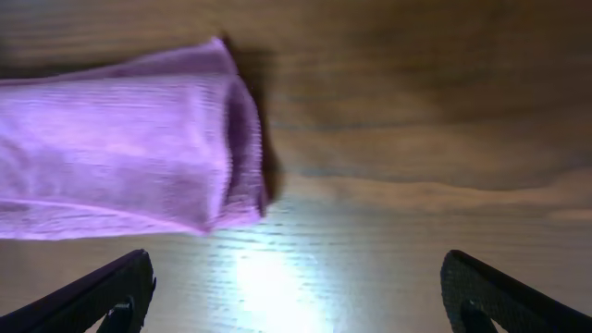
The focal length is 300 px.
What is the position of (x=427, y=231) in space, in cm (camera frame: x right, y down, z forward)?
(7.2, 3.5, 15.9)

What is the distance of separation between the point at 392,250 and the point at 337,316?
2.12 inches

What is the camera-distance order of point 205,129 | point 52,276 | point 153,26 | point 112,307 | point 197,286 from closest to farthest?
1. point 112,307
2. point 205,129
3. point 153,26
4. point 197,286
5. point 52,276

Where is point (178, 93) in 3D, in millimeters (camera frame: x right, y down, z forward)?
(-55, -35, 145)

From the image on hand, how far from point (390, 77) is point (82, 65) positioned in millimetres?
192

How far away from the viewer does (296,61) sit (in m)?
0.162

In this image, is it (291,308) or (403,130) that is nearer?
(403,130)

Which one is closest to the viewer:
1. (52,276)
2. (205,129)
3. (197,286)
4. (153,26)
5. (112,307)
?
(112,307)

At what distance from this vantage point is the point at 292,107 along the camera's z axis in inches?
6.53

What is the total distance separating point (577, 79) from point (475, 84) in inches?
1.61

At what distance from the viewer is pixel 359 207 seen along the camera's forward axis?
166 millimetres

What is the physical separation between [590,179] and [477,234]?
5.4 cm

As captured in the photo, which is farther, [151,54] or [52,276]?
[52,276]

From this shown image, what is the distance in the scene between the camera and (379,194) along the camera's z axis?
0.162m

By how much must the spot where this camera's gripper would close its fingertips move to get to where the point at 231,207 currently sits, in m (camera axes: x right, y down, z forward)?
(-0.032, -0.013, 0.060)

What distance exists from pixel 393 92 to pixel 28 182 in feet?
0.746

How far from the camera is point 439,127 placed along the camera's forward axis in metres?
0.150

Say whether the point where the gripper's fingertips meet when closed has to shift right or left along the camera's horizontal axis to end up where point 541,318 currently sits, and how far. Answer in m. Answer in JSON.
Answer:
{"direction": "right", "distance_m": 0.049}

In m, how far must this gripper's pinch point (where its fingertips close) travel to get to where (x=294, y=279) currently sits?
0.093

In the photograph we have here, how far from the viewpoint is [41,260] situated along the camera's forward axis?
22.9 cm

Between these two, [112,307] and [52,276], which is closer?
[112,307]

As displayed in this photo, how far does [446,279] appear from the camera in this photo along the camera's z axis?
0.307ft

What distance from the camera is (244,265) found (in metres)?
0.188

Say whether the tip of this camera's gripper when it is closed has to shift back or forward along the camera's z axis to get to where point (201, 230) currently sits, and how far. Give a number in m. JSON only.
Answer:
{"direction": "forward", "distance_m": 0.061}

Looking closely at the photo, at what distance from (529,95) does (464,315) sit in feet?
0.367

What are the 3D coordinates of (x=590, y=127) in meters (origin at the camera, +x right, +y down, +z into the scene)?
(0.135, -0.017, 0.135)

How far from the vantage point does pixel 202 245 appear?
193 mm
